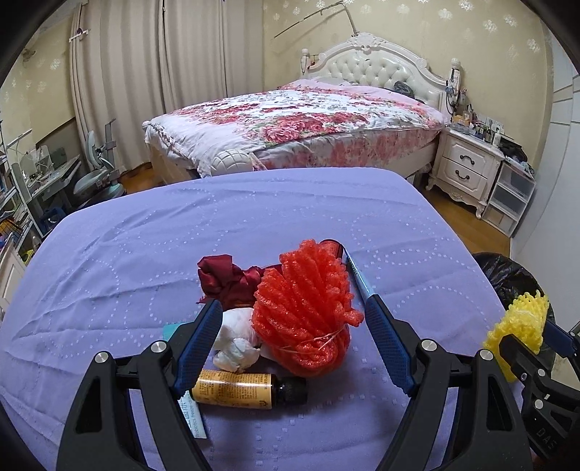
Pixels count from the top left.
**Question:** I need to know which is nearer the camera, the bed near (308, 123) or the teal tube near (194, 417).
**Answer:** Measured from the camera, the closer of the bed near (308, 123) and the teal tube near (194, 417) is the teal tube.

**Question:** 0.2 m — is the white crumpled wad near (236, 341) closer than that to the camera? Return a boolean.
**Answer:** True

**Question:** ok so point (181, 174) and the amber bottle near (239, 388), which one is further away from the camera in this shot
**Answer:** From the camera's viewpoint, the farther of point (181, 174) and the amber bottle near (239, 388) is point (181, 174).

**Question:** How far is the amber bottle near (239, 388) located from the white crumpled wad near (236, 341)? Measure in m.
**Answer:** The vector from the amber bottle near (239, 388) to the white crumpled wad near (236, 341) has a length of 0.029 m.

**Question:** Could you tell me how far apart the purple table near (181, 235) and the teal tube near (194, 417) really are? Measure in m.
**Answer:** The 3D distance between the purple table near (181, 235) and the teal tube near (194, 417) comes to 0.201 m.

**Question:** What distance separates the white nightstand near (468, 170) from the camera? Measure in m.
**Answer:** The depth of the white nightstand near (468, 170) is 1.194 m.

